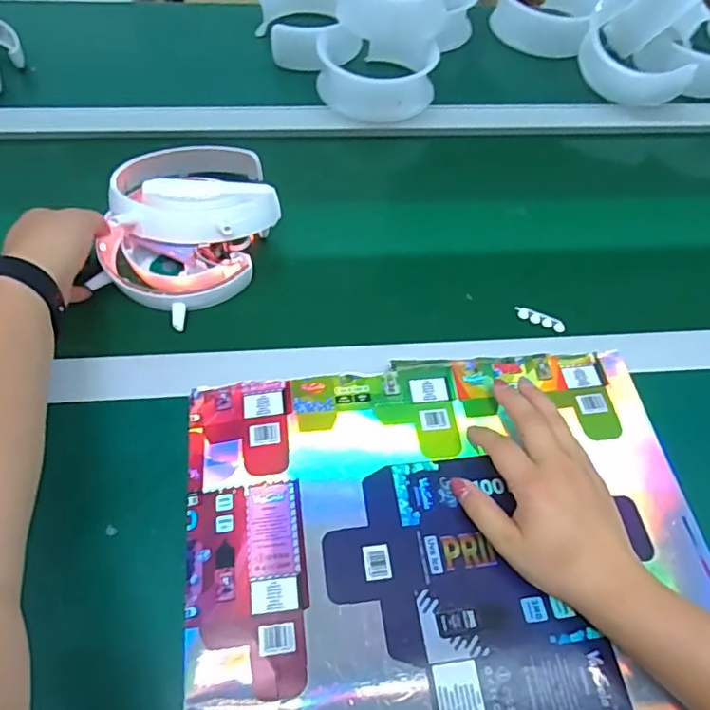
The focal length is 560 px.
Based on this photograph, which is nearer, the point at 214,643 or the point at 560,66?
the point at 214,643

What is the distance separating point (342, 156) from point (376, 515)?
0.531 metres

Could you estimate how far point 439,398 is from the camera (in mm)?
464

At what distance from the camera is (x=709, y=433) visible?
0.475m

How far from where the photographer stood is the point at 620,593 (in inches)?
13.43

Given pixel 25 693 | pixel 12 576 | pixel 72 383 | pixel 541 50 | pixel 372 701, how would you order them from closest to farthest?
pixel 25 693 → pixel 12 576 → pixel 372 701 → pixel 72 383 → pixel 541 50

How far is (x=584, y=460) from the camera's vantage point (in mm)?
392

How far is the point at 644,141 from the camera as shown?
2.667ft

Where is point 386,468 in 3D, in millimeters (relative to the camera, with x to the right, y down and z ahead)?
(24, 86, 427)

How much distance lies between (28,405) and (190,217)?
0.230m

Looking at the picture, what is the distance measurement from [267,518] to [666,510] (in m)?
0.296

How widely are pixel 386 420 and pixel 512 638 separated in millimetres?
173

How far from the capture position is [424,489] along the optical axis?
421 millimetres

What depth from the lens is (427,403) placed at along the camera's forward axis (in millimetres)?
460

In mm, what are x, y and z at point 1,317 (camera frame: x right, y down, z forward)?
(-210, -22, 335)

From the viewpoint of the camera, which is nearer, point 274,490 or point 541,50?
point 274,490

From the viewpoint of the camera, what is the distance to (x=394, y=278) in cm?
54.6

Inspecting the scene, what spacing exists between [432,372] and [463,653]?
20.8 centimetres

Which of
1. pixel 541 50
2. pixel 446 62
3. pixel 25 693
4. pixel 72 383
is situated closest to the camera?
pixel 25 693

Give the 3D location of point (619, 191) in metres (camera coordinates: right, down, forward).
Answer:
(0.394, -0.244, 0.838)

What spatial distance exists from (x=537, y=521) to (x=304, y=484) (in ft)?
0.536

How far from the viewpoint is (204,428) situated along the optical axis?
43.6cm

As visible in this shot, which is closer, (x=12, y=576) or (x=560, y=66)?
(x=12, y=576)
